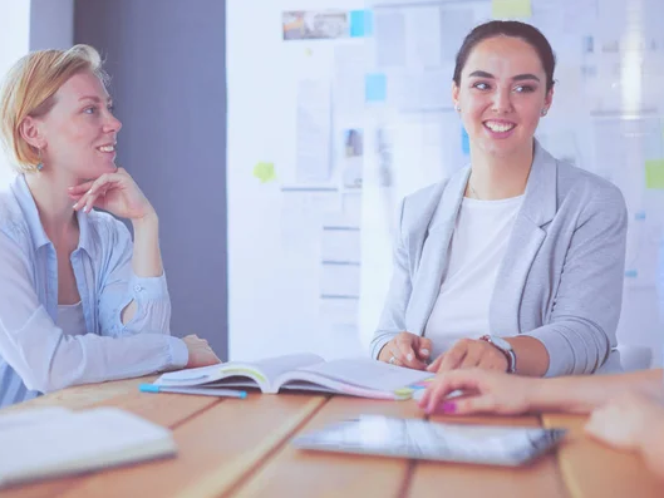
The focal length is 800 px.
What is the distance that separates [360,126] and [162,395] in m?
1.93

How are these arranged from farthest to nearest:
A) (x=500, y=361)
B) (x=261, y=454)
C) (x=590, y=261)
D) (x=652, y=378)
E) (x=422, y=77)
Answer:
(x=422, y=77)
(x=590, y=261)
(x=500, y=361)
(x=652, y=378)
(x=261, y=454)

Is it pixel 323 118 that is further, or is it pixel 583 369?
pixel 323 118

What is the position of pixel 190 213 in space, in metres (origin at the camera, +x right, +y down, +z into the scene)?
(-0.57, -0.14, 3.20)

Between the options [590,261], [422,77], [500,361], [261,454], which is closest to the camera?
[261,454]

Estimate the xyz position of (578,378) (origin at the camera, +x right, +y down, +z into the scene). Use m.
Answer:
(0.33, 0.17, 1.07)

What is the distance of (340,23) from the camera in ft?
9.80

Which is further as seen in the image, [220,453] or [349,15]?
[349,15]

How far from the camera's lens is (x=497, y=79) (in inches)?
75.9

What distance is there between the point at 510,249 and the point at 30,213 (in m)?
1.06

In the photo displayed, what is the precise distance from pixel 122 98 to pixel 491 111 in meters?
1.84

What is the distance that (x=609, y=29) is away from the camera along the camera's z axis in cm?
278

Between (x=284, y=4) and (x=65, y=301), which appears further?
(x=284, y=4)

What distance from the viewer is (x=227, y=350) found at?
3.13m

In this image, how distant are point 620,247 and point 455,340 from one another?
42 centimetres

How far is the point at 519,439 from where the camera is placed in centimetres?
85

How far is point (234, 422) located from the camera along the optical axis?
3.30 feet

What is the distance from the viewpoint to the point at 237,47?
3.10m

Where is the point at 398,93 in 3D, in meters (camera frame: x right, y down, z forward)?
(0.25, -0.58, 2.95)

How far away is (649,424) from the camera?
745mm

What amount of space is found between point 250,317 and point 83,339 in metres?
1.62

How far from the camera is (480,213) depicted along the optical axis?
1935mm

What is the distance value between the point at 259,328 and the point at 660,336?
57.2 inches
